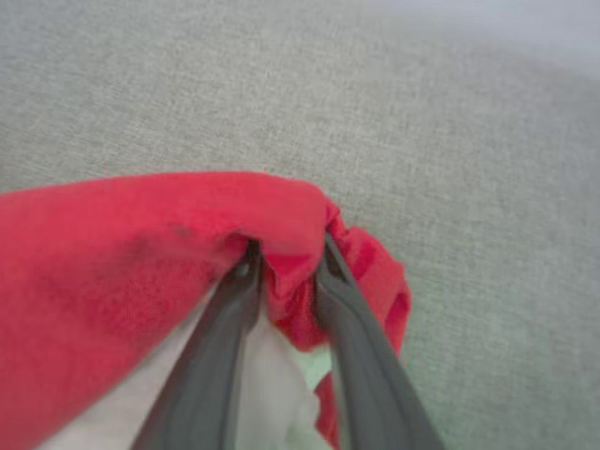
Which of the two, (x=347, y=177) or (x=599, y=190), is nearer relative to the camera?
(x=347, y=177)

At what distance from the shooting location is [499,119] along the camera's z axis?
0.153 metres

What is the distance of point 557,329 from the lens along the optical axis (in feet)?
0.413

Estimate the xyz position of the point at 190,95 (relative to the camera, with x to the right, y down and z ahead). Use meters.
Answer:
(-0.047, -0.055, 0.126)

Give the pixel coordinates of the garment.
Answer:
[72, 282]

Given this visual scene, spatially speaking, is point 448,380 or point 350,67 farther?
point 350,67

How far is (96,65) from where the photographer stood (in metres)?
0.123

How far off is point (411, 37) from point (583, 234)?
0.417 feet

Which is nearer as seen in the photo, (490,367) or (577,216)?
(490,367)

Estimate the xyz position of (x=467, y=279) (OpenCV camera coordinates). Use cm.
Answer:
(6.6, 2.2, 12.4)

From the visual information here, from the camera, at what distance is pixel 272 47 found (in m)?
0.142

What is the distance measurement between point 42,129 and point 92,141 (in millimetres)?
21

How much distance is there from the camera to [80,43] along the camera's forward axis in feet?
0.413

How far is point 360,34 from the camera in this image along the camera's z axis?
0.509 feet

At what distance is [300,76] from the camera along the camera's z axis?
13.9cm

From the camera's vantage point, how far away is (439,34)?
0.166 m

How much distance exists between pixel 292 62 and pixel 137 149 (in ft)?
0.264
